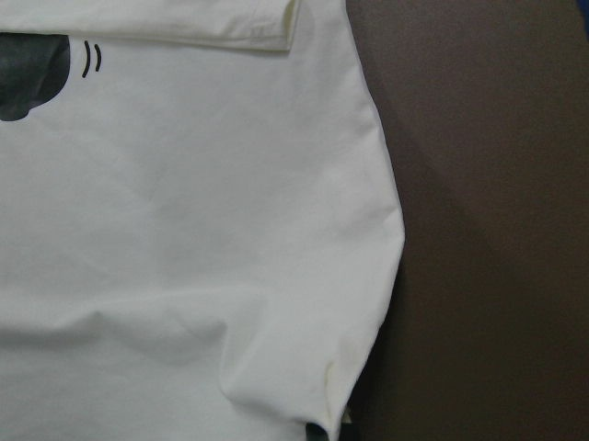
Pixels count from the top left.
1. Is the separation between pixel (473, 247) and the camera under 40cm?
Yes.
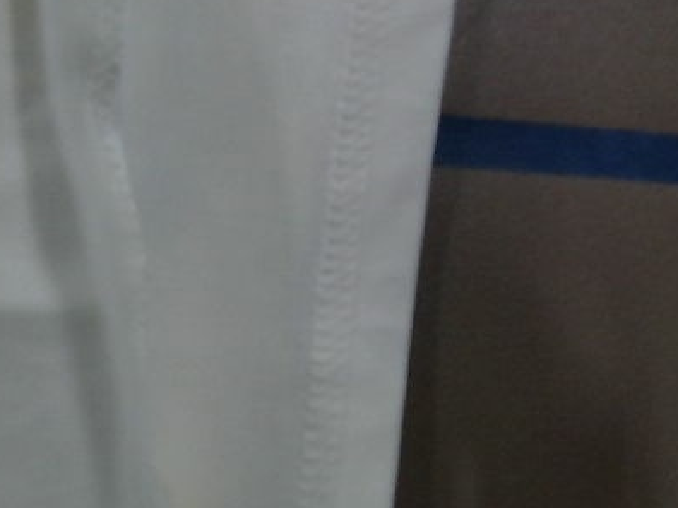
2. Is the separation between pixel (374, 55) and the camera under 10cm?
No.
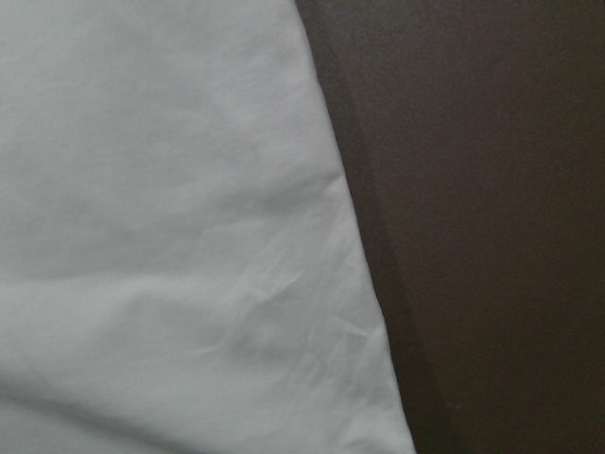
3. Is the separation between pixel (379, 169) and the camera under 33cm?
Yes.
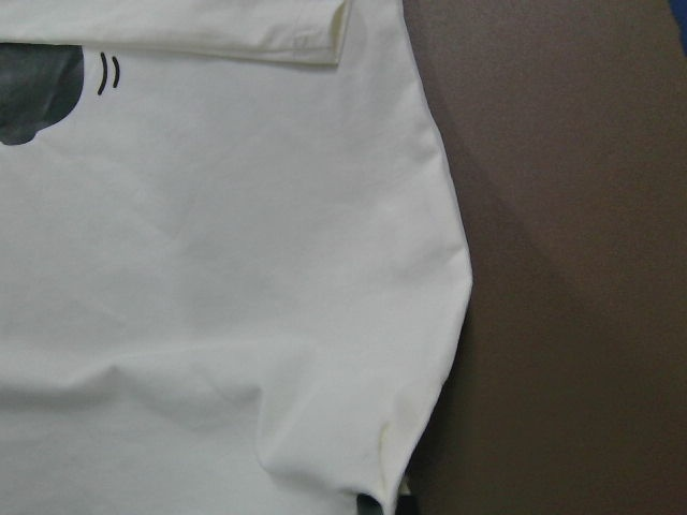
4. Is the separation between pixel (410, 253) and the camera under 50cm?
Yes.
